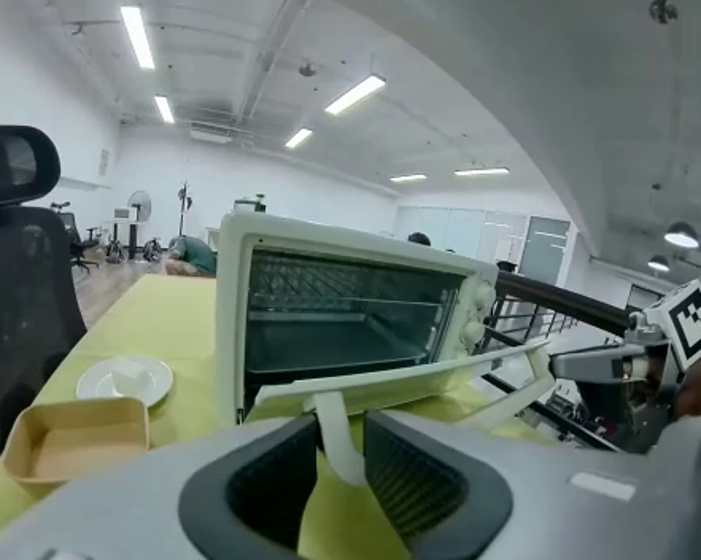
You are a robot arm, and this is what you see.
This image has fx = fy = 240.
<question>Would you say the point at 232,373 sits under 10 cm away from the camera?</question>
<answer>No</answer>
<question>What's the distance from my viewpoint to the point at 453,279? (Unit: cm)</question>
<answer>38.4</answer>
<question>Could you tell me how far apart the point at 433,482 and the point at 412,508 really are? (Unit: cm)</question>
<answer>2.2</answer>
